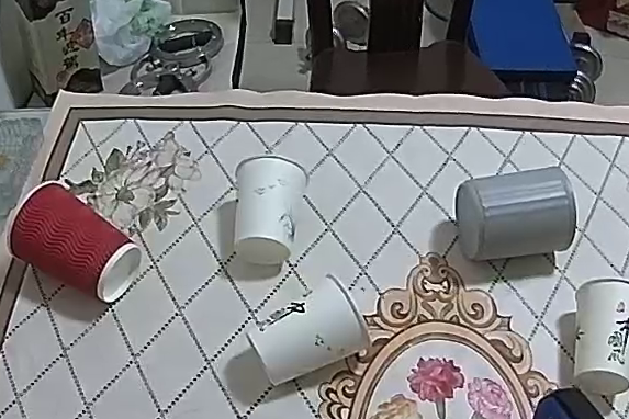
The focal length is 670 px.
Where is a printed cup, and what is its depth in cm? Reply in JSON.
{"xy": [609, 335], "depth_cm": 44.9}
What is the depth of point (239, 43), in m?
1.292
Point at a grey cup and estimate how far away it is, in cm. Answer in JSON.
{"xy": [515, 212], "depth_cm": 52.2}
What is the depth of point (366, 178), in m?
0.643
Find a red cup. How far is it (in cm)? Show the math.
Location: (70, 241)
Edge pixels: (18, 207), (133, 281)
Span in pixels = √((133 - 18)² + (281 - 207)²) = 137 px
Real span ≈ 11.6 cm
Distance from the camera = focal length · real span / span in pixels = 670 · 11.6 / 137 = 56.7 cm
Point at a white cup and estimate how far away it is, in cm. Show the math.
Location: (268, 208)
Edge pixels: (263, 272), (272, 155)
Span in pixels = √((272 - 263)² + (272 - 155)²) = 117 px
Real span ≈ 10.1 cm
Distance from the camera = focal length · real span / span in pixels = 670 · 10.1 / 117 = 57.8 cm
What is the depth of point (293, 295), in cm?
55.6
